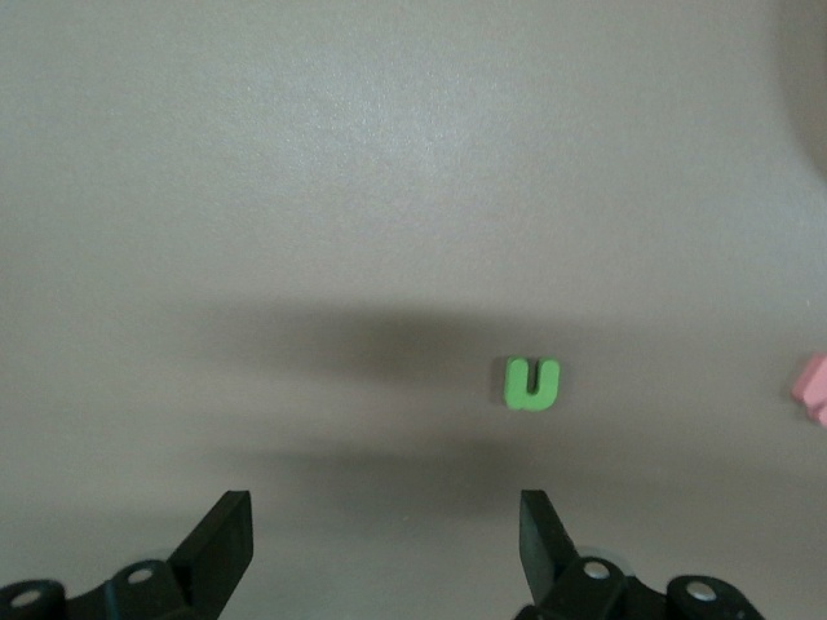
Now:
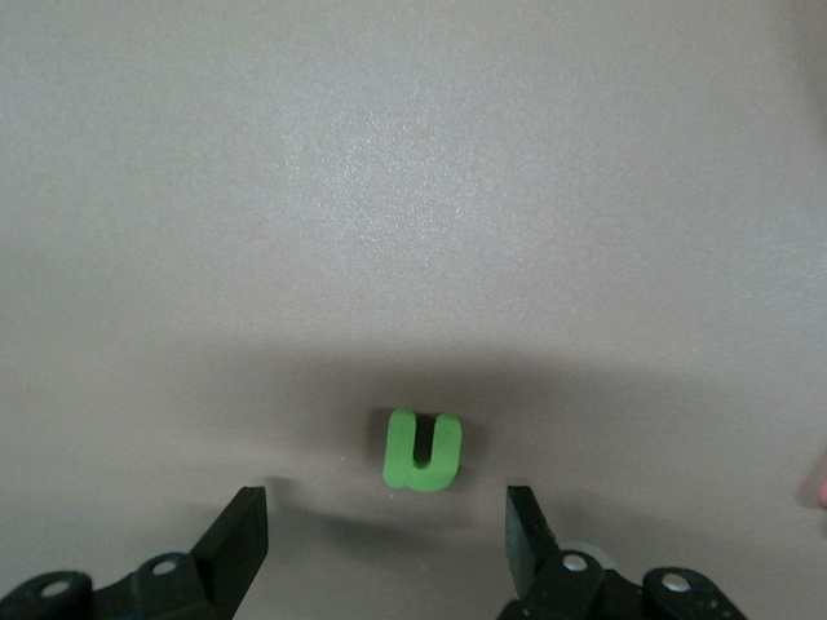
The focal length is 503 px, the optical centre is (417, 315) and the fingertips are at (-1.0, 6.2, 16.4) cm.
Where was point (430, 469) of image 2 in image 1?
[539, 395]
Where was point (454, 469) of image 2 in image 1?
[554, 395]
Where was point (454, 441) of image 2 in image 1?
[554, 376]
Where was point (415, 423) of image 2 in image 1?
[527, 364]
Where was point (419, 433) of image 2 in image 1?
[529, 371]
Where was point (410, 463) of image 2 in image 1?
[524, 392]
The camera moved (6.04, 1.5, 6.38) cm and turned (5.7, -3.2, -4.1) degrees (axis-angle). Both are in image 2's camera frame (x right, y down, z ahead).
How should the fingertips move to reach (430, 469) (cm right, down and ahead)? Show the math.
Match in image 1: (539, 395)
Lens distortion: small
With the camera's turn undone = (539, 395) rotated by (-5.7, 3.2, 4.1) degrees = (564, 459)
Disparity in x = 564 - 430 = 134 px
Pixels from centre = 564 - 417 = 147 px
Depth = (focal length × move right - pixels from centre × move ahead) / disparity = (503 × 6.04 - 147 × 6.38) / 134 = (3038.12 - 937.86) / 134 = 2100.26 / 134 = 15.7 cm
Right of the camera = (x - centre x) × depth / focal length = (430 - 417) × 15.7 / 503 = 0.4 cm
Down from the camera = (y - centre y) × depth / focal length = (469 - 315) × 15.7 / 503 = 4.8 cm
Offset = (right, down, depth) - fingertips = (0.4, 4.8, 15.7) - (-1.0, 6.2, 16.4) = (1.4, -1.4, -0.7) cm
Is that point where the fingertips would close? maybe
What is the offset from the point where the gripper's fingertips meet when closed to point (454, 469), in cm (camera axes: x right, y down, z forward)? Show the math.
Match in image 1: (554, 395)
Lens distortion: small
With the camera's turn undone = (554, 395) rotated by (-5.7, 3.2, 4.1) degrees = (580, 460)
Disparity in x = 580 - 454 = 126 px
Pixels from centre = 580 - 417 = 163 px
Depth = (focal length × move right - pixels from centre × move ahead) / disparity = (503 × 6.04 - 163 × 6.38) / 126 = (3038.12 - 1039.94) / 126 = 1998.18 / 126 = 15.9 cm
Right of the camera = (x - centre x) × depth / focal length = (454 - 417) × 15.9 / 503 = 1.2 cm
Down from the camera = (y - centre y) × depth / focal length = (469 - 315) × 15.9 / 503 = 4.9 cm
Offset = (right, down, depth) - fingertips = (1.2, 4.9, 15.9) - (-1.0, 6.2, 16.4) = (2.2, -1.3, -0.5) cm
Is that point where the fingertips would close? maybe
